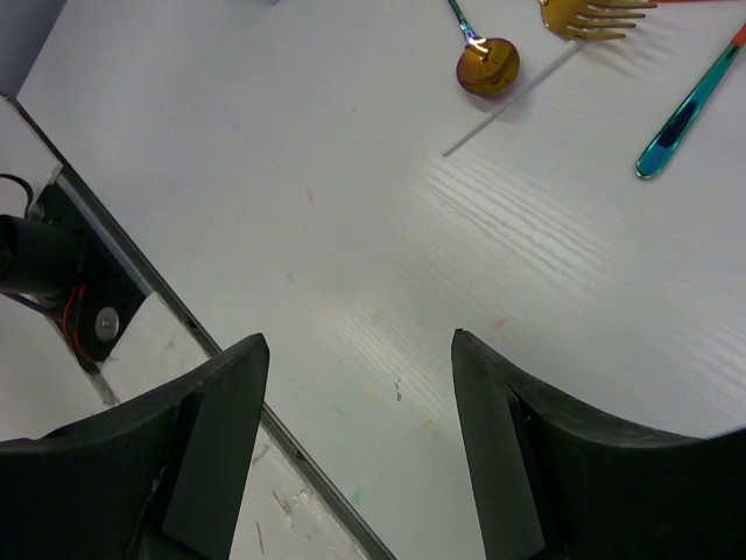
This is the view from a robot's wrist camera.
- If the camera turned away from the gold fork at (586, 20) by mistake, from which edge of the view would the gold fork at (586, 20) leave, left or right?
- right
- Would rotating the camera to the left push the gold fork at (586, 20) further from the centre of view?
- yes
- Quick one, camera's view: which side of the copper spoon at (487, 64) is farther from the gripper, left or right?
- right
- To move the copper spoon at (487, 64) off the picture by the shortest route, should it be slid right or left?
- right
